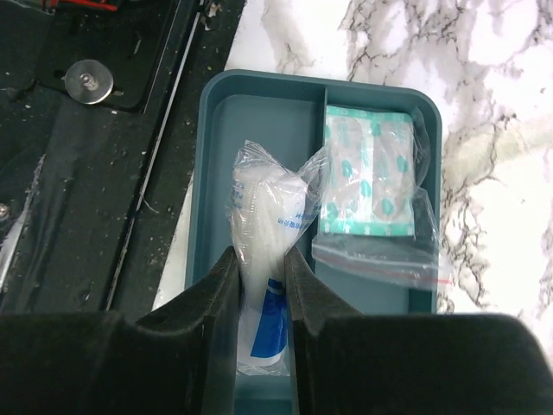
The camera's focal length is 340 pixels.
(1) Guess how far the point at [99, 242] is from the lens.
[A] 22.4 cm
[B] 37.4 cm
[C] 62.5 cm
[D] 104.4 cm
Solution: [A] 22.4 cm
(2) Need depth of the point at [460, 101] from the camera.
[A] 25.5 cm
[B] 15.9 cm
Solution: [A] 25.5 cm
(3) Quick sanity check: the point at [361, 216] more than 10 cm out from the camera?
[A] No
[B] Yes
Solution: [B] Yes
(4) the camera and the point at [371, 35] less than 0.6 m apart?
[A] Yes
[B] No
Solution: [A] Yes
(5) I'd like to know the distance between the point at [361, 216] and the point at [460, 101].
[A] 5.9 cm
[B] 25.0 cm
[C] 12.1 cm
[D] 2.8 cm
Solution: [C] 12.1 cm
